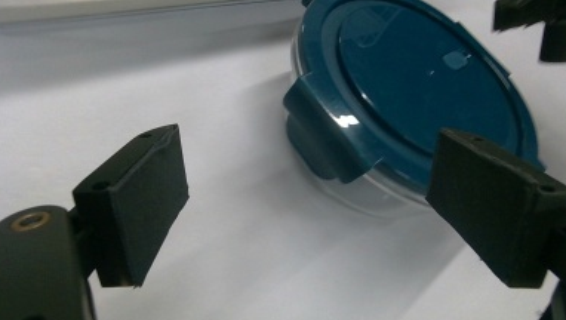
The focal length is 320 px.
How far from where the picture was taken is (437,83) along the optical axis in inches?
6.71

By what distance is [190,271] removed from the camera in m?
0.152

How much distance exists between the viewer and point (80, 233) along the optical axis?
70 millimetres

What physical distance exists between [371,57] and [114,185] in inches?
5.29

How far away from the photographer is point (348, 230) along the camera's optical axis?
19.2 centimetres

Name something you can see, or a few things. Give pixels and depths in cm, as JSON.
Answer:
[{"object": "side latch", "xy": [320, 137], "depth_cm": 14.1}]

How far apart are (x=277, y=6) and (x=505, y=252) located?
0.257 meters

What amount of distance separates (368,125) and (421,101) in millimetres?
39

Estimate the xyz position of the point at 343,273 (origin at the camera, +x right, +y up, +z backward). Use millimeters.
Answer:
(33, -62, -178)

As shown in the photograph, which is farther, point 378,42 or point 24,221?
point 378,42

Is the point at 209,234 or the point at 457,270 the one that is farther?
the point at 457,270

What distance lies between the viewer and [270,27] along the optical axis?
0.257 meters

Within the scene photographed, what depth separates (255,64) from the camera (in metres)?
0.231

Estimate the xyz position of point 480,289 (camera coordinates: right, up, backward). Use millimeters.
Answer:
(127, -83, -205)

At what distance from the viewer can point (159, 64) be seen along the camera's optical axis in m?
0.202

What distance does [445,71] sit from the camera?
0.178 m

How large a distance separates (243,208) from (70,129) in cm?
9.7

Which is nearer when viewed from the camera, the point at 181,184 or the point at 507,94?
the point at 181,184
